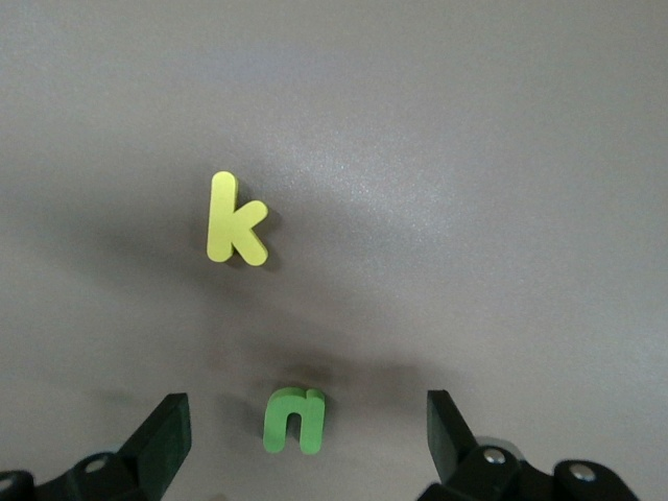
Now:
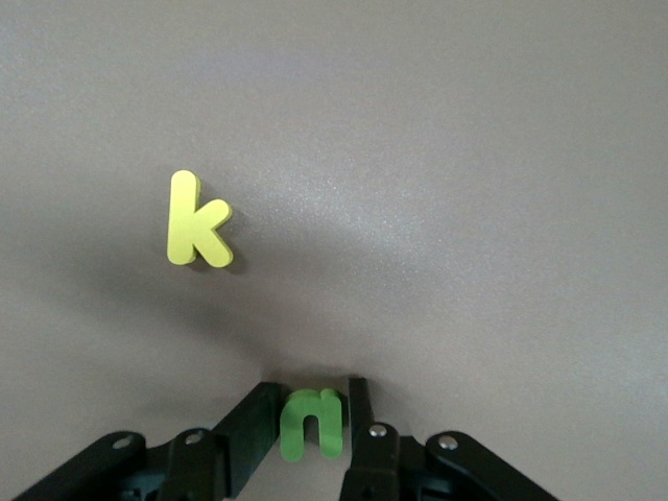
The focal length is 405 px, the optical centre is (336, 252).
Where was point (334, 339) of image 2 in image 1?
[360, 335]
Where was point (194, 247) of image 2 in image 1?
[232, 246]
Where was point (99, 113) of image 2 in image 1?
[141, 110]
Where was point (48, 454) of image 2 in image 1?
[95, 430]
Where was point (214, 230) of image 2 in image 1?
[251, 229]
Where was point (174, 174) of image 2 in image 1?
[215, 175]
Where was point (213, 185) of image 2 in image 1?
[250, 184]
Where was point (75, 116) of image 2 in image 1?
[118, 113]
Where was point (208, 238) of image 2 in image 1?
[246, 237]
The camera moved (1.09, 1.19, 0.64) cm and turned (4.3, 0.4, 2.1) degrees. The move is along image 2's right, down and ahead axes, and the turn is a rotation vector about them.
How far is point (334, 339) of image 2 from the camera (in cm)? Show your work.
Same point in image 1: (360, 335)
Lens distortion: small
With the camera's turn undone = (360, 335) rotated by (-4.3, -0.4, -2.1) degrees = (361, 366)
Shift in x = 361 - 334 = 27 px
Pixels from centre = 361 - 336 = 25 px
Depth = (focal length * move right - pixels from centre * move ahead) / shift = (405 * 1.09 - 25 * 0.64) / 27 = (441.45 - 16) / 27 = 425.45 / 27 = 15.8 cm
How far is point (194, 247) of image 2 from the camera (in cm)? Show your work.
Same point in image 1: (232, 246)
Lens distortion: small
With the camera's turn undone = (232, 246) rotated by (-4.3, -0.4, -2.1) degrees = (229, 280)
Shift in x = 229 - 194 = 35 px
Pixels from centre = 229 - 336 = -107 px
Depth = (focal length * move right - pixels from centre * move ahead) / shift = (405 * 1.09 - (-107) * 0.64) / 35 = (441.45 - (-68.48)) / 35 = 509.93 / 35 = 14.6 cm
